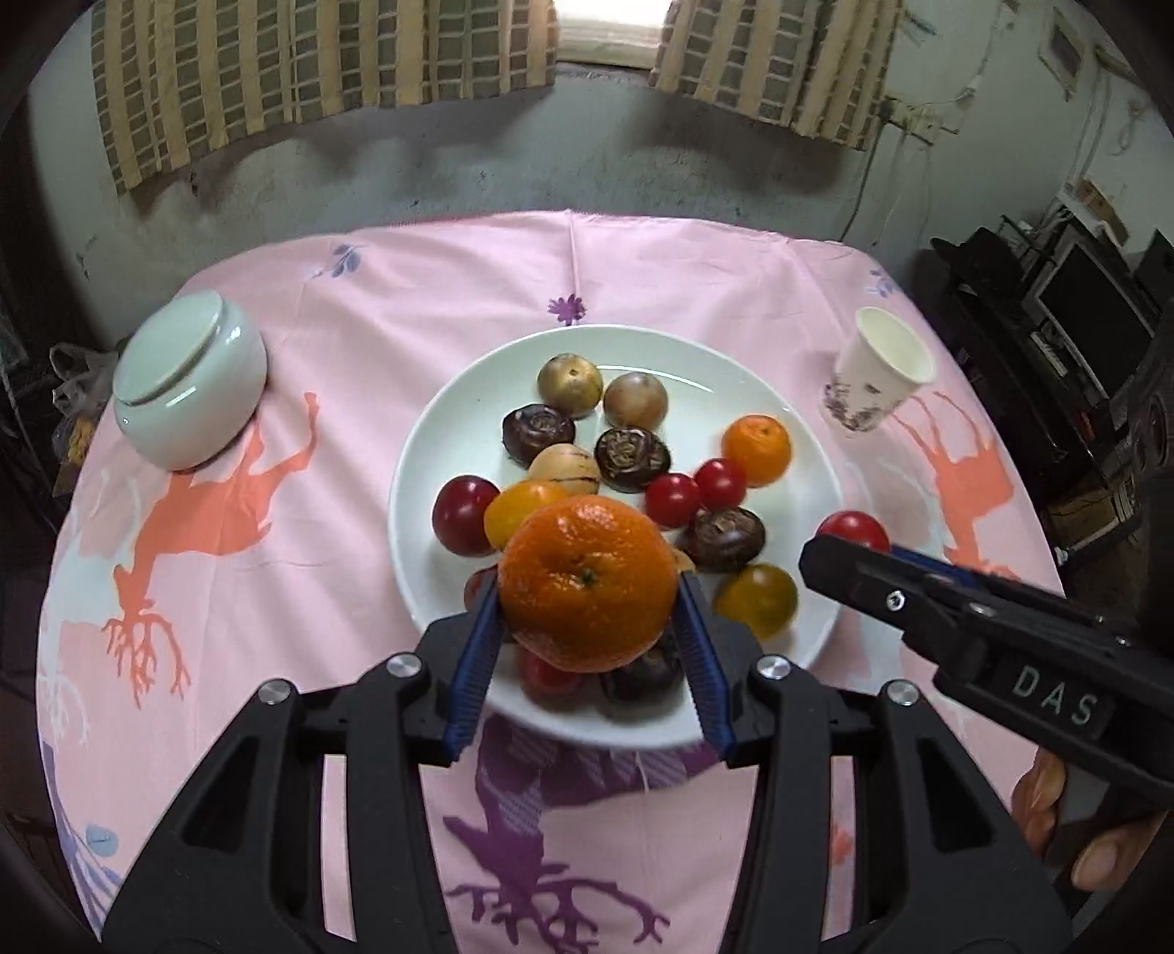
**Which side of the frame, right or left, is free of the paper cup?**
left

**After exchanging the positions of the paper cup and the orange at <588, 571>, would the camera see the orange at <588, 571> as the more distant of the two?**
yes

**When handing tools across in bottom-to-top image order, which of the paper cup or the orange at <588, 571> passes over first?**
the orange

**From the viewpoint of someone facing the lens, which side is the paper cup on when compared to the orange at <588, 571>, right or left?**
left

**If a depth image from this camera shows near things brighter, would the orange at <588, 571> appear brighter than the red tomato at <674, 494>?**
yes

